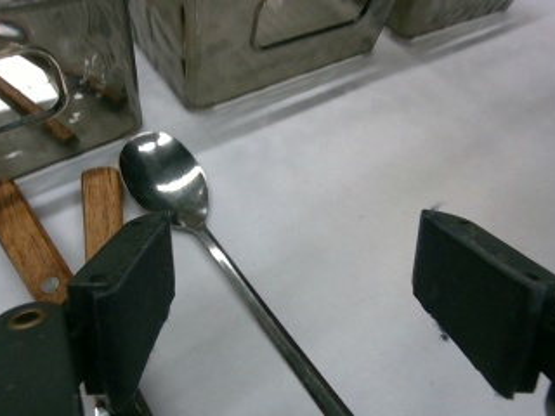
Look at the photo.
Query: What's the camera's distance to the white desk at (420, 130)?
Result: 0.235 m.
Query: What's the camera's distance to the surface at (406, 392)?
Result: 0.148 m.
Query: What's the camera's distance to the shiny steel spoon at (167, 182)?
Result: 0.170 m.
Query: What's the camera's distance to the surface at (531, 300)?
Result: 0.067 m.
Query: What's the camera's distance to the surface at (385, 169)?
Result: 0.212 m.
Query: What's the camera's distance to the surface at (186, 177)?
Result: 0.175 m.
